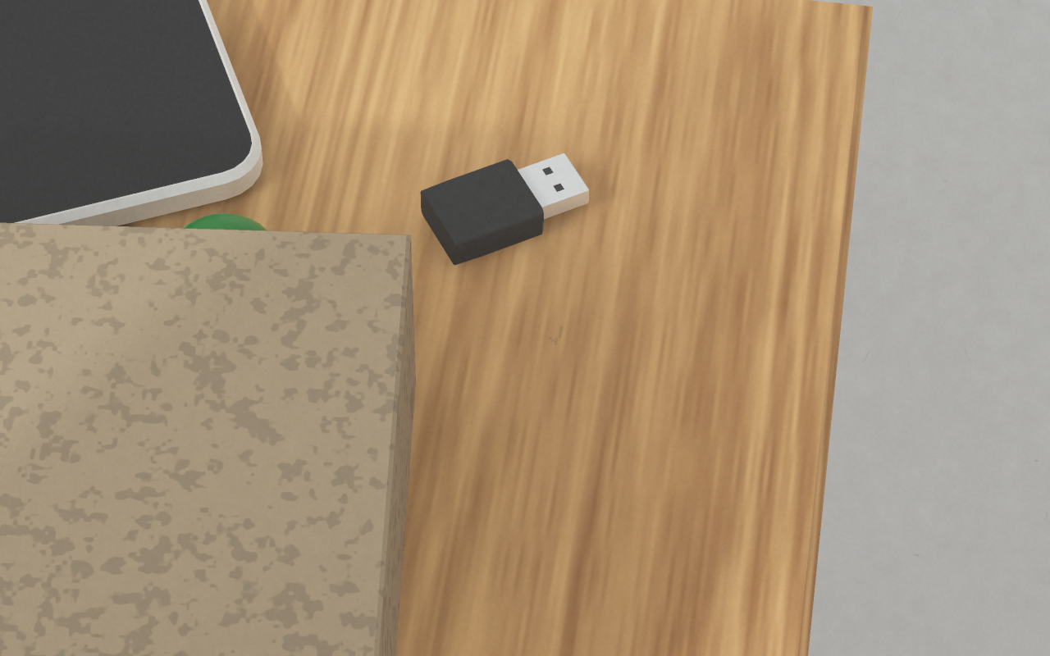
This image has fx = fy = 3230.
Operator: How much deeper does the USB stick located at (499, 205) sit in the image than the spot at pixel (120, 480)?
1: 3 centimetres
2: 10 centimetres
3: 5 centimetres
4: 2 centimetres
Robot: 2
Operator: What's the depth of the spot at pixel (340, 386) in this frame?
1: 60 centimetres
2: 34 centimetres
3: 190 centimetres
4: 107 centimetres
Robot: 1
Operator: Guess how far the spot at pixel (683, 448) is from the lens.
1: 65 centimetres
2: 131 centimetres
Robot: 1
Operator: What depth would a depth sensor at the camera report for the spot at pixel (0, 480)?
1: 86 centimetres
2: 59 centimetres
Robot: 2
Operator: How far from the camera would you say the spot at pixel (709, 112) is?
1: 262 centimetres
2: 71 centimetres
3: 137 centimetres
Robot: 2
